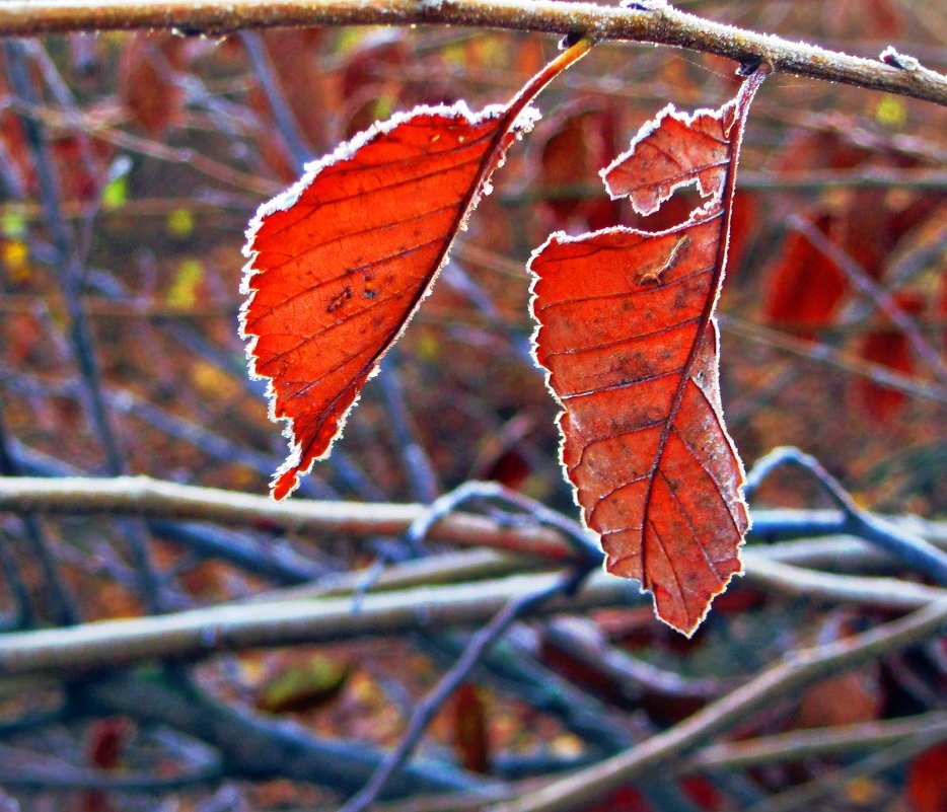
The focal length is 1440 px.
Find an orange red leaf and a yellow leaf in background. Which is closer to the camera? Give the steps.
Orange red leaf: pixel (651, 367), depth: about 25.0 cm
Yellow leaf in background: pixel (304, 686), depth: about 53.9 cm
Comparison: 25.0 < 53.9
Closer: orange red leaf
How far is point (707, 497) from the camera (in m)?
0.254
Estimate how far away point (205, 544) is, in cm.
56.5
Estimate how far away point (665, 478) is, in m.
0.255
